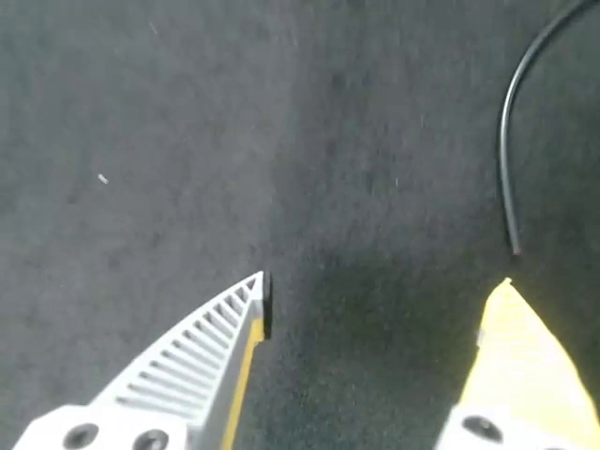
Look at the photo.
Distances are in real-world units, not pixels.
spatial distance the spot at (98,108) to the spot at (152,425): 13.9 cm
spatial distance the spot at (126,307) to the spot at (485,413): 13.3 cm
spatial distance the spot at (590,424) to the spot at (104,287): 15.6 cm
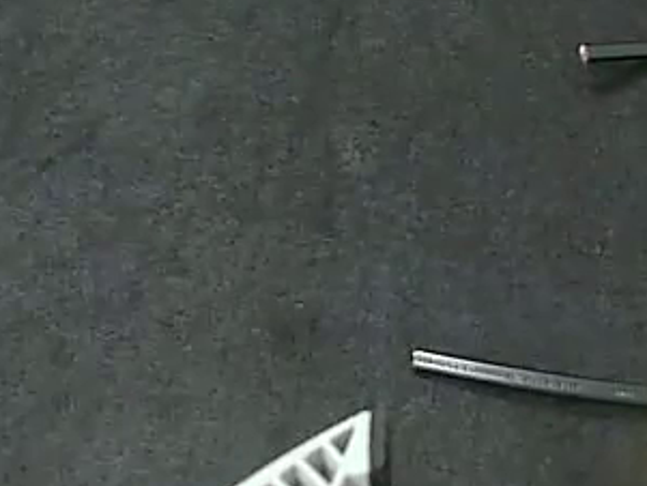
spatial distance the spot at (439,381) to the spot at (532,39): 10.3 cm
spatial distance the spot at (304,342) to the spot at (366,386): 1.8 cm
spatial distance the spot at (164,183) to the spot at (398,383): 8.0 cm
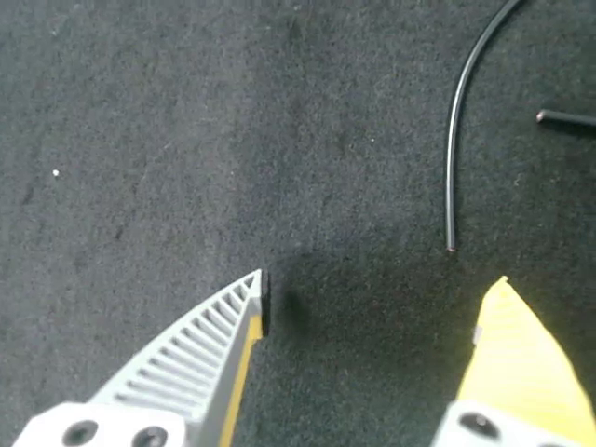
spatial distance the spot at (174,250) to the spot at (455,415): 10.4 cm
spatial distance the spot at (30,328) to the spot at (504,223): 17.0 cm
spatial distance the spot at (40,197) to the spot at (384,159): 12.5 cm
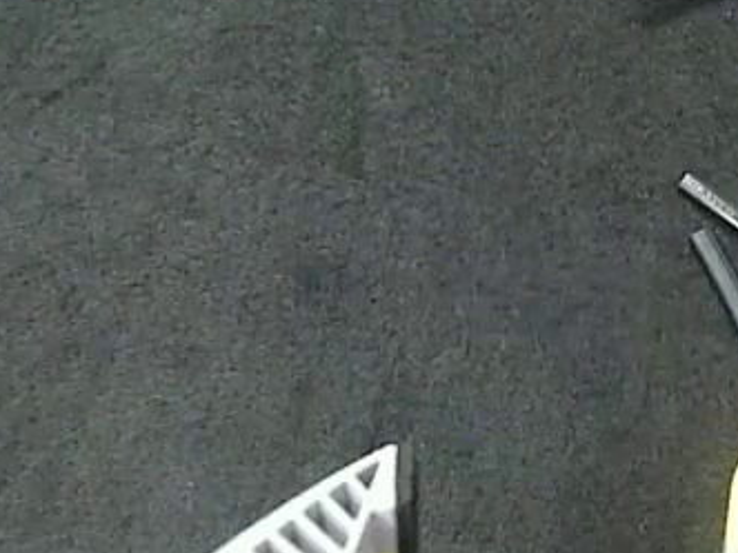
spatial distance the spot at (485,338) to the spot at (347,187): 4.8 cm
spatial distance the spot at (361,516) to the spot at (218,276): 12.1 cm
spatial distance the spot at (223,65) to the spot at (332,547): 16.4 cm
